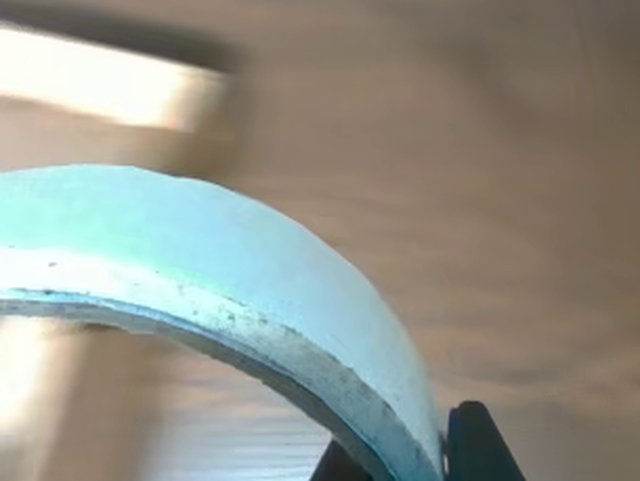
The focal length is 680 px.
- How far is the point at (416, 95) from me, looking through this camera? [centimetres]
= 36.9
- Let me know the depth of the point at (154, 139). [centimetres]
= 39.2
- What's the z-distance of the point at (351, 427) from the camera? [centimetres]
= 7.2
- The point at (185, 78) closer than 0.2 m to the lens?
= no
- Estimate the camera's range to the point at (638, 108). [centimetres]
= 34.6
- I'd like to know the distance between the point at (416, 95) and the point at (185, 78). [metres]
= 0.128
